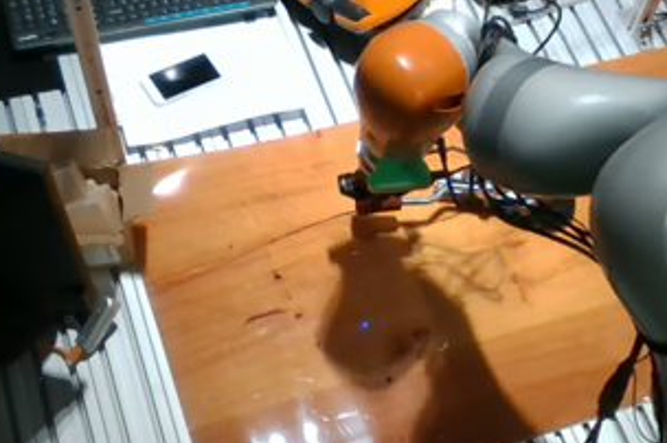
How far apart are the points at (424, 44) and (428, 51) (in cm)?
0.9
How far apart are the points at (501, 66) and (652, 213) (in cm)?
26.9
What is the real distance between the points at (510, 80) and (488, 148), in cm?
6.8
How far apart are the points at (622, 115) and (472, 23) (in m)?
0.275
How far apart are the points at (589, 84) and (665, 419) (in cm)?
33.1
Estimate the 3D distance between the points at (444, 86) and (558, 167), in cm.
19.7
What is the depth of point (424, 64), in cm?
106.2
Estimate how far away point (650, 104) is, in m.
0.902
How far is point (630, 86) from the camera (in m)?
0.920
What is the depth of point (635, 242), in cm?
80.6
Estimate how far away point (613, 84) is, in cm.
92.6
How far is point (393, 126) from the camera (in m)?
1.107
